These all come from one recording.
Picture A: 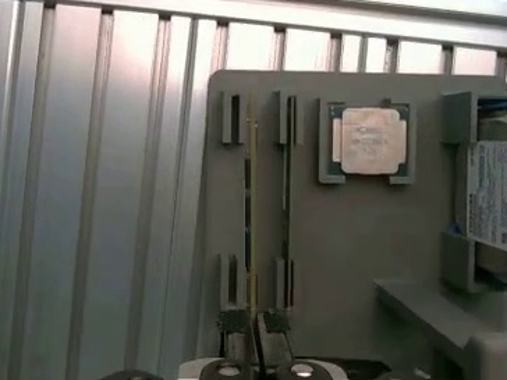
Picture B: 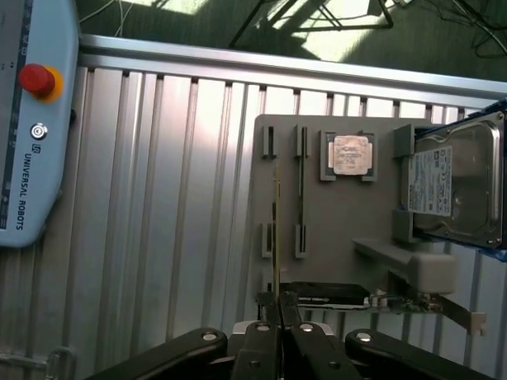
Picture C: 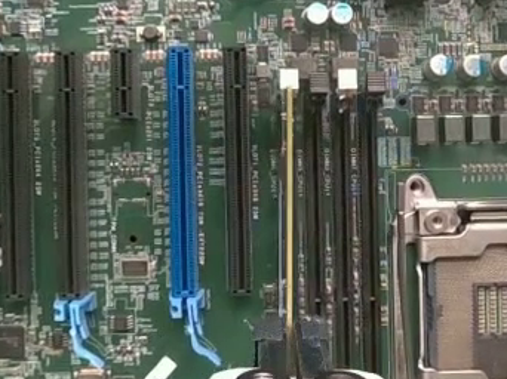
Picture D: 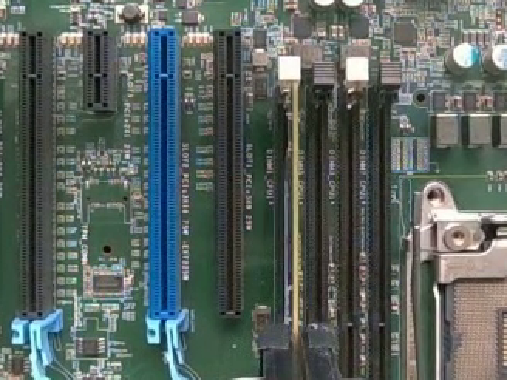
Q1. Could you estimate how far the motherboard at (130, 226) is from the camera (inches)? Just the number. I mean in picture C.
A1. 8.6

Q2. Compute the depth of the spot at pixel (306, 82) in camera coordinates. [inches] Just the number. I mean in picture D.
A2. 7.5

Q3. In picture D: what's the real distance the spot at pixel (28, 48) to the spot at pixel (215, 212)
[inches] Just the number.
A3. 3.0

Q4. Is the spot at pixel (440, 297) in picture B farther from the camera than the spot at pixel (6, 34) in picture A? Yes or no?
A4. no

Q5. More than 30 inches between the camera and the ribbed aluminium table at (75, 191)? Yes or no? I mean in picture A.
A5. no

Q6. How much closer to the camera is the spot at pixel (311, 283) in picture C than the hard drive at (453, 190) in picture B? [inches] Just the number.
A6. 2.3

